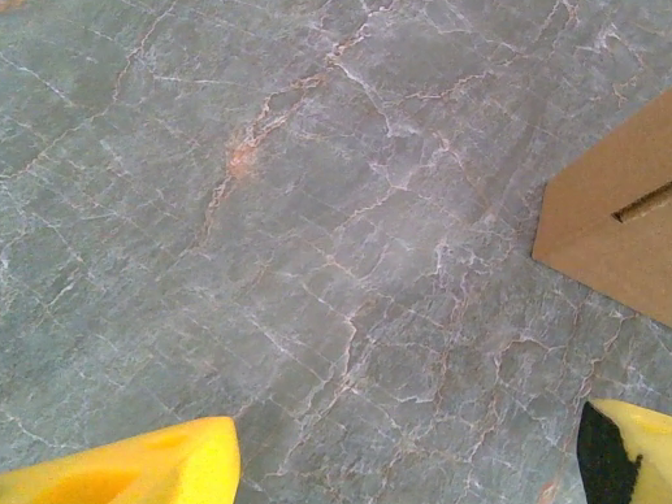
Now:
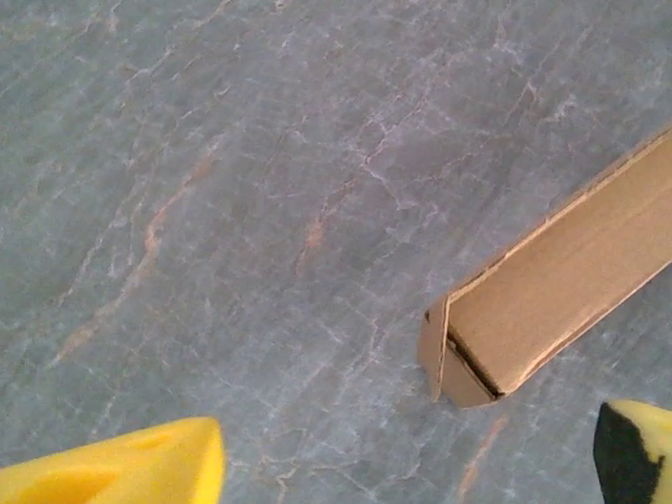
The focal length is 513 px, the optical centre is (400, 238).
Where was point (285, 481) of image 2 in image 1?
out of view
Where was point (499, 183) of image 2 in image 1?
[533, 122]
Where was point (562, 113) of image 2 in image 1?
[603, 44]
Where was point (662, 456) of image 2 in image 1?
on the gripper
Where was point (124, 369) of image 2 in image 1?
out of view
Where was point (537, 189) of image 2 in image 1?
[581, 138]
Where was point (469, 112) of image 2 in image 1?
[489, 14]
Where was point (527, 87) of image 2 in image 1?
[560, 0]
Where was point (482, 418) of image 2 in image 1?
[526, 487]
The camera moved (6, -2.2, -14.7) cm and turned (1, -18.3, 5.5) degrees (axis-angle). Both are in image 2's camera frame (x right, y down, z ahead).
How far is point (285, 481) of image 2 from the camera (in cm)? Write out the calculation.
Match in image 1: out of view, so can't triangulate
Depth ≈ 29.7 cm
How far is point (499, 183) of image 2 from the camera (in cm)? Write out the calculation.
Match in image 1: (533, 122)
Lens distortion: small
Without the rotation = (533, 122) rotated by (-1, 18.3, -5.5) degrees = (716, 93)
Shift in x = 716 − 499 = 217 px
Pixels from centre = 716 − 400 = 316 px
Depth = (focal length × move right − pixels from centre × move ahead) / shift = (513 × 6 − 316 × (-14.7)) / 217 = (3078 − (-4645.2)) / 217 = 7723.2 / 217 = 35.6 cm
